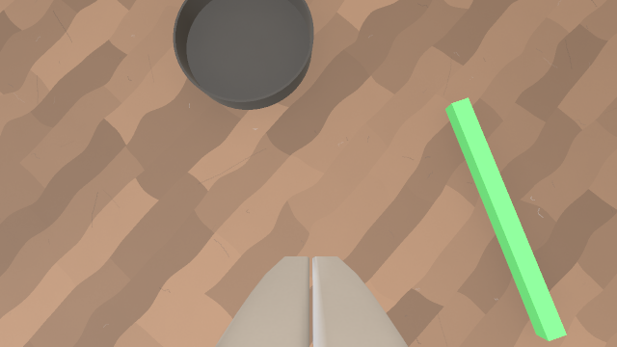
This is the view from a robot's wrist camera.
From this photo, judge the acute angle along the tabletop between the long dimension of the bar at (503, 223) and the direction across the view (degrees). around 71°
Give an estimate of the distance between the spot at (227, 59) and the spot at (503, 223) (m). around 0.149 m
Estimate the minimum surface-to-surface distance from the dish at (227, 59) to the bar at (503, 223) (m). around 0.069 m
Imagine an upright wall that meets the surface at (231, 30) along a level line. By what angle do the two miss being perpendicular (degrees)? around 0°
